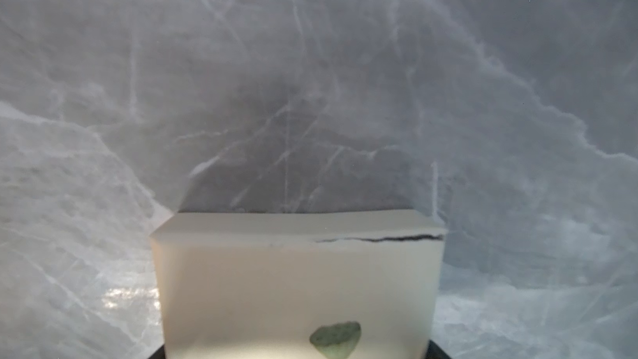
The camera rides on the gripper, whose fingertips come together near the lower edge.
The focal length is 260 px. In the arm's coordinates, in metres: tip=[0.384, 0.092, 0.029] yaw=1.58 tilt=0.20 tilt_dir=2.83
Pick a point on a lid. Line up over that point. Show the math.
Lid: at (297, 286)
Where the gripper would land: (300, 355)
Offset right in the picture: about -0.001 m
Offset up in the picture: about 0.031 m
Picture right, in the arm's axes = (cos(yaw), sin(yaw)) = (cos(1.58), sin(1.58)) = (-0.009, 1.000)
Picture up, in the arm's axes = (-sin(yaw), cos(yaw)) = (-1.000, -0.009)
Move = offset right * picture right + offset up * picture up = -0.001 * (-0.009, 1.000) + 0.031 * (-1.000, -0.009) = (-0.031, -0.001) m
Target = tip + move = (0.384, 0.092) + (-0.031, -0.001) = (0.353, 0.091) m
Length of the move = sqrt((-0.031)^2 + (-0.001)^2) = 0.031 m
Already lined up (within 0.02 m)? 0.031 >= 0.02, so no
